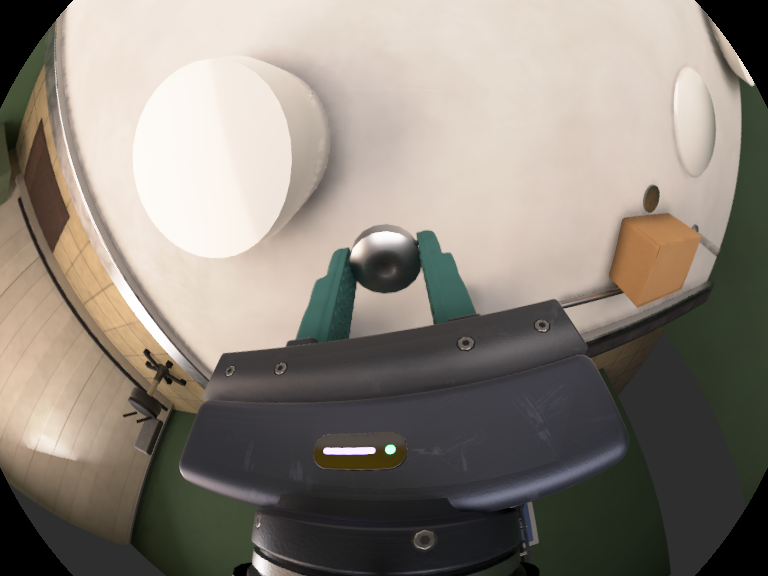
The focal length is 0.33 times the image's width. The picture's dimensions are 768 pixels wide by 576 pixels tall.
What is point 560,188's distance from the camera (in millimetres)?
346

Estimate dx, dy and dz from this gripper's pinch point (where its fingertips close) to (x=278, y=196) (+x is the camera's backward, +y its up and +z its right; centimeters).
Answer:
(-8.2, 7.3, -10.8)

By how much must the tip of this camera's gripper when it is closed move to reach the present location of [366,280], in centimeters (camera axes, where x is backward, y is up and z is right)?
(0.9, -1.6, -1.1)

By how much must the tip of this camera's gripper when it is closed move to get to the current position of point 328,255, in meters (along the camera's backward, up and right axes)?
(-0.284, 0.036, -0.098)

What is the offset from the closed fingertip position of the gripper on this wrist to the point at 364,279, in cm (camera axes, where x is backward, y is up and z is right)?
(0.9, -1.6, -1.2)

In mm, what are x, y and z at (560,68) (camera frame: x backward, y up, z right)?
(-221, 341, 274)

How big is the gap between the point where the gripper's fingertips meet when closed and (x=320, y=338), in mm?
76

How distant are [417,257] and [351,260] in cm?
3.6

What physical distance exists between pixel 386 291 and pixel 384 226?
3.8cm

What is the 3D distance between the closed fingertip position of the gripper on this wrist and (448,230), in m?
0.285

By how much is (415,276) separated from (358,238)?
0.126 feet

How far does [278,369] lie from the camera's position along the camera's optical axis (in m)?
0.065

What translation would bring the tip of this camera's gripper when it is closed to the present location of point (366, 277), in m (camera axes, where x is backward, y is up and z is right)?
(0.011, -0.015, -0.011)

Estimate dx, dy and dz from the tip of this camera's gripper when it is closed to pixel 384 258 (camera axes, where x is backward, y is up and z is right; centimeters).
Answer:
(1.9, -0.5, -0.1)

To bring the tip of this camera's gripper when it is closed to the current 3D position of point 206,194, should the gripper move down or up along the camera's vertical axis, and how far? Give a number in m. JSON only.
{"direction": "up", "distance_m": 0.084}

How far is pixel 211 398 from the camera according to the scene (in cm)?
6.1

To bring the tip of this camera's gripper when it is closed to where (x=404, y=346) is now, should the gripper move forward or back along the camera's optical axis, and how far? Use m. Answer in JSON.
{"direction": "back", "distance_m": 0.088}

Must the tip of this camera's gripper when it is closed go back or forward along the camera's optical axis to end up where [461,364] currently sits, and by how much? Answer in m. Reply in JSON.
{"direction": "back", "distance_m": 0.097}

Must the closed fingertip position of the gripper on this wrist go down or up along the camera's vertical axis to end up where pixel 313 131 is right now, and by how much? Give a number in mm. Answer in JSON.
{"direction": "up", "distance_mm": 151}

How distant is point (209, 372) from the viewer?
69.2 cm
